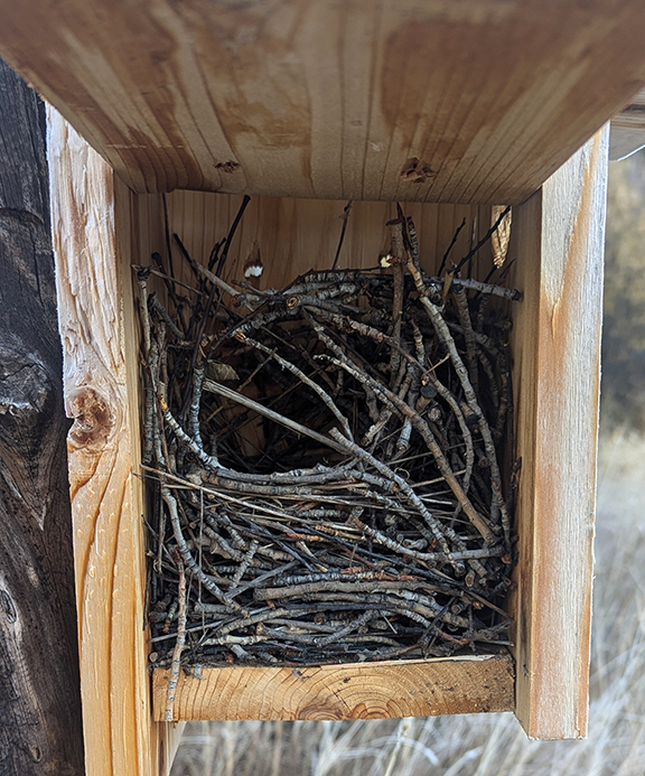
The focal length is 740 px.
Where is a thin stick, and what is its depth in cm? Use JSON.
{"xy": [177, 644], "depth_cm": 25.1}
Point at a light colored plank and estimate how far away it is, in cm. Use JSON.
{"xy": [560, 437], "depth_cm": 24.6}
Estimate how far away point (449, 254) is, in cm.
30.5
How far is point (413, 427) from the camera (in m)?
0.28
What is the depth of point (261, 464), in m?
0.31
